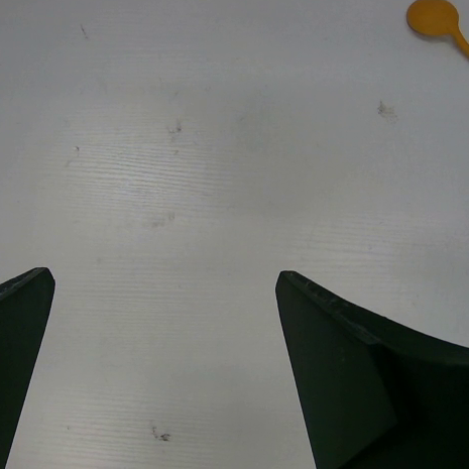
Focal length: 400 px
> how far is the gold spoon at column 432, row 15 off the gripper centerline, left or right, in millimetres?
Right: 240 millimetres
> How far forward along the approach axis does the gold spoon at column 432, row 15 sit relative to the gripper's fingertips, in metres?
0.307 metres
